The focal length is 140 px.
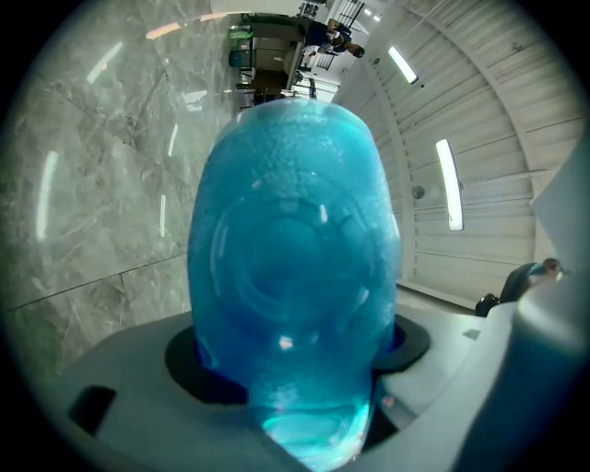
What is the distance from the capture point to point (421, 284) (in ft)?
6.097

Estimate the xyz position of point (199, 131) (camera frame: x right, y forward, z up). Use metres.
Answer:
(-0.652, 0.674, 0.667)

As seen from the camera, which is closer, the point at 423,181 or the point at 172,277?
the point at 172,277

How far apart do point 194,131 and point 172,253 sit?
718mm

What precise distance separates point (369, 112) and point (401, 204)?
7.803ft

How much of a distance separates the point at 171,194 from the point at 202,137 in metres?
0.537

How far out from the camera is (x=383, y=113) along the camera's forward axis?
209.7 cm

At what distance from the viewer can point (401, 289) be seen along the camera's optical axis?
84.48 inches

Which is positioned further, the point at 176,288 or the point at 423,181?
the point at 423,181

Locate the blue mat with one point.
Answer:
(295, 259)

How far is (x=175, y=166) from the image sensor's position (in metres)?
0.503

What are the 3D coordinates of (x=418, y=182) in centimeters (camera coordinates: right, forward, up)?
(200.2, 181.1, 84.5)

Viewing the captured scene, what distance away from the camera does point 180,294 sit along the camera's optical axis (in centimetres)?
52.1

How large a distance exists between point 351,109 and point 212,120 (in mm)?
3989

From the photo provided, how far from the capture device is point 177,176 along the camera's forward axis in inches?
20.96

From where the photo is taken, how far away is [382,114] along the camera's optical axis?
83.93 inches

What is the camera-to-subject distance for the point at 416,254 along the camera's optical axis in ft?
6.588
